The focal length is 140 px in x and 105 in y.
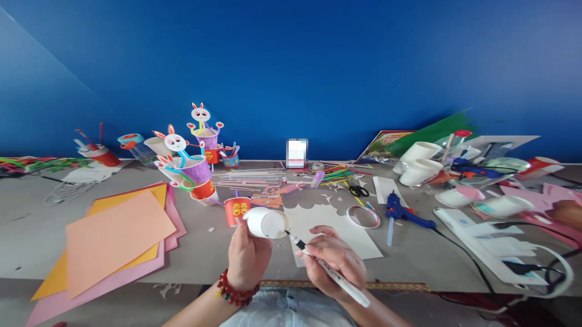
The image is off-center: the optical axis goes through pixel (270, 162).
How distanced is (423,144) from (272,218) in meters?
0.613

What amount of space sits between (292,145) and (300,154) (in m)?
0.052

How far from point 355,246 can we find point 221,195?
0.421m

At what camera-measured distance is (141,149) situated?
0.524m

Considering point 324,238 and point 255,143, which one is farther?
point 255,143

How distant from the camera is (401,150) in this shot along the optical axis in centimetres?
56.4

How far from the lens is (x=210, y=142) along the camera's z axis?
459 mm

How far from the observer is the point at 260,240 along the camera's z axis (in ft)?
0.873

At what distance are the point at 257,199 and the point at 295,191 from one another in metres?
0.135

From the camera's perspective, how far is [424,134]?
0.484 metres

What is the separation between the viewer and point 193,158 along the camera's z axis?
353mm

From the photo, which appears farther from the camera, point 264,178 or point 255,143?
point 255,143

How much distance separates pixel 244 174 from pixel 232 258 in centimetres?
36.4

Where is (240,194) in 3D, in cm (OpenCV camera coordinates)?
(-10.3, 14.5, 48.2)

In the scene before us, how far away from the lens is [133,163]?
622mm

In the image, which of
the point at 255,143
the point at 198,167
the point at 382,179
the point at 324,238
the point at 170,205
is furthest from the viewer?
the point at 255,143

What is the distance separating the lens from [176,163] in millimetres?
338

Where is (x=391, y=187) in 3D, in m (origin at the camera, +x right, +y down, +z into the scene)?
(0.425, 0.119, 0.502)

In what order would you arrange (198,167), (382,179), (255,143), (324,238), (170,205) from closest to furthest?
(324,238)
(198,167)
(170,205)
(382,179)
(255,143)

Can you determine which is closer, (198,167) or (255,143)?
(198,167)

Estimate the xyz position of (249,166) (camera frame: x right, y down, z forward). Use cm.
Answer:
(-9.1, 2.8, 60.1)

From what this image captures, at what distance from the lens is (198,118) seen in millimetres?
428

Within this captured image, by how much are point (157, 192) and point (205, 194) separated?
0.232 metres
